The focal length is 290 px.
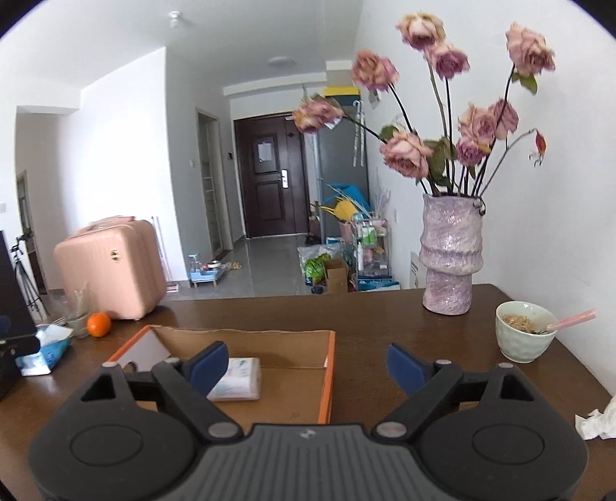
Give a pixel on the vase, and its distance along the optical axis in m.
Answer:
(451, 254), 0.493 m

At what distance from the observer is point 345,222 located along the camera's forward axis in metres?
2.689

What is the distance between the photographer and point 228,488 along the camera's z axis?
0.126ft

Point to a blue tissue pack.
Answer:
(42,349)

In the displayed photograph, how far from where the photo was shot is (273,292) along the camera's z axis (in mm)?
2802

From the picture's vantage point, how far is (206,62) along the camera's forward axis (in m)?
2.713

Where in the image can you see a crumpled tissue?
(597,420)

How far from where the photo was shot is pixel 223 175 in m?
3.963

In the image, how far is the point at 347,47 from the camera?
8.435 feet

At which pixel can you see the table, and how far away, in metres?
[366, 320], 0.566 metres

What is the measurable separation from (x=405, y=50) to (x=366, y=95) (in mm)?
1377

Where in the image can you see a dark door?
(270, 177)

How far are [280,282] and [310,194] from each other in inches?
90.90

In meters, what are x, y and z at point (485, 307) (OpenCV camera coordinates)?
(0.397, 0.066, 0.554)

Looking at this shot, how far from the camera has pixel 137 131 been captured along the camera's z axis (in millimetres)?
2344

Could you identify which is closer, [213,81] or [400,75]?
[400,75]

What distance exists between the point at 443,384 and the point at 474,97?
0.883 metres

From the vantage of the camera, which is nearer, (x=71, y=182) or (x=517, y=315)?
(x=517, y=315)

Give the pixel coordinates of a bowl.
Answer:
[526,332]

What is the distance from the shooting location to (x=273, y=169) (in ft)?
15.196

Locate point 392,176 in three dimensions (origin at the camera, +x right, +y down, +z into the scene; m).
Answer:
(0.589, -0.715, 1.862)

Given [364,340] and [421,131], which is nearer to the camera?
[364,340]

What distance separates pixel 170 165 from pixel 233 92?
233.5cm
